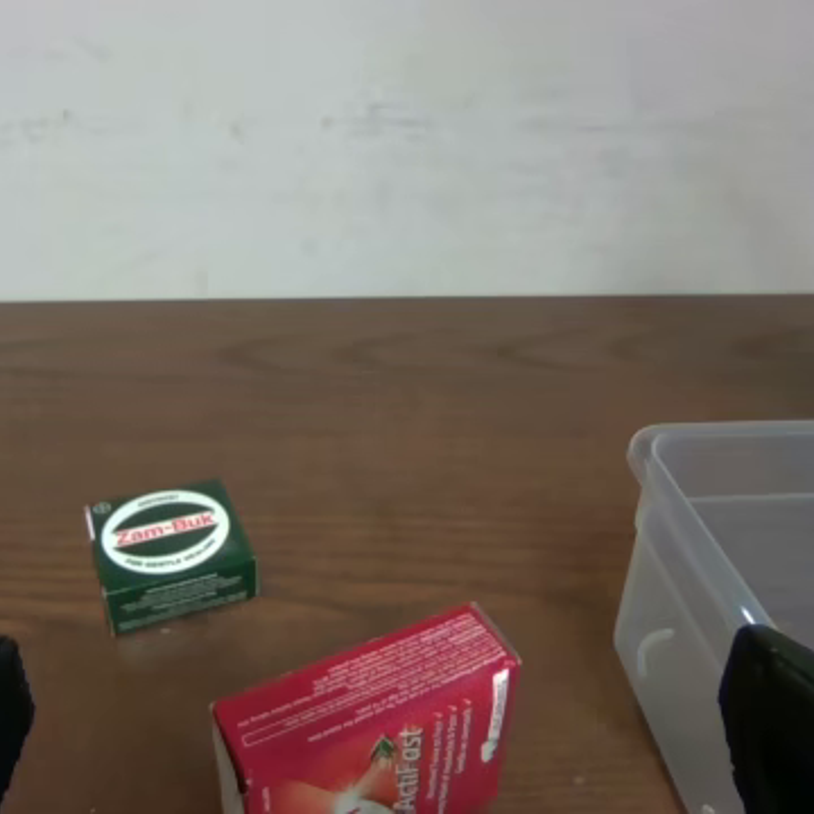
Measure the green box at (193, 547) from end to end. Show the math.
Real size ≈ 6.3 cm
Opposite edges: (98, 571), (246, 535)
Apparent size = sqrt((246 - 98)^2 + (571 - 535)^2) = 152 px
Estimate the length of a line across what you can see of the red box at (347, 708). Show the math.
Real size ≈ 8.8 cm
Opposite edges: (213, 708), (509, 708)
Apparent size = 509 - 213 = 296 px
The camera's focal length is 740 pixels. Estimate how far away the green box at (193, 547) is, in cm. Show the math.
Depth = focal length * real size / apparent size = 740 * 6.3 / 152 = 30.7 cm
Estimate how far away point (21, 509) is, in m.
0.376
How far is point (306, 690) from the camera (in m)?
0.204
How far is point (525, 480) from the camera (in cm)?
40.9
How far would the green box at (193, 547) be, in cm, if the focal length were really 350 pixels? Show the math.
Depth = focal length * real size / apparent size = 350 * 6.3 / 152 = 14.5 cm
